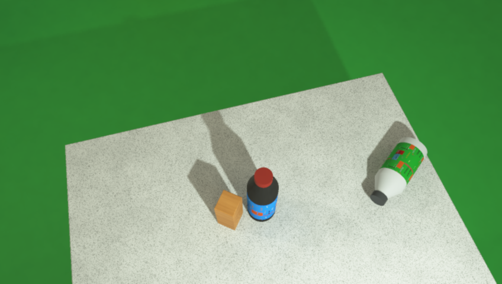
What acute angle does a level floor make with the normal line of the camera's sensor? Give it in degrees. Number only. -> 62
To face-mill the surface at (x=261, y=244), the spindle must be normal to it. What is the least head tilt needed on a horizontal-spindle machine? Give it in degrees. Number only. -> 90
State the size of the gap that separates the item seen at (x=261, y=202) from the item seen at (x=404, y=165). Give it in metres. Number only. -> 0.18
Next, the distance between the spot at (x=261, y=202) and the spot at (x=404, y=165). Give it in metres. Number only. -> 0.29
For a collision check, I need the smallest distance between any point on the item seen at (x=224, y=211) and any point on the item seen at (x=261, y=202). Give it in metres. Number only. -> 0.01
